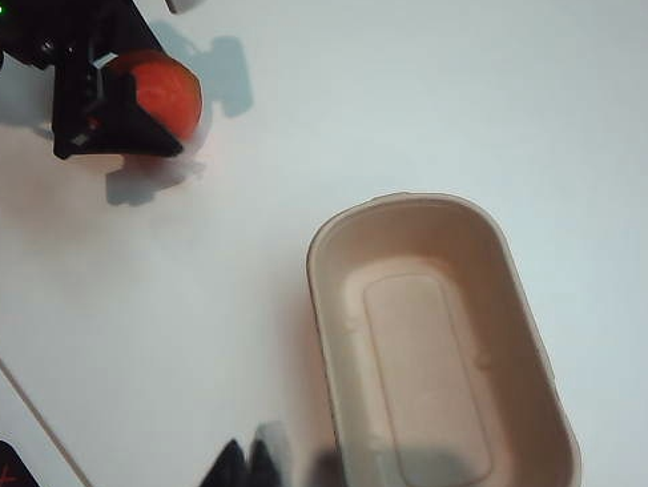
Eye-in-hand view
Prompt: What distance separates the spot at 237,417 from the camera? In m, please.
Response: 0.360 m

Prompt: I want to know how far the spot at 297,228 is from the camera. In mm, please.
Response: 414 mm

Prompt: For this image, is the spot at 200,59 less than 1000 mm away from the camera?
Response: yes

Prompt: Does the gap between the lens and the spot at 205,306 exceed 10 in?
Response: yes

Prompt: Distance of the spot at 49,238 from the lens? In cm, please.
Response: 42.1 cm

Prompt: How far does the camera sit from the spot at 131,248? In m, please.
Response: 0.414 m

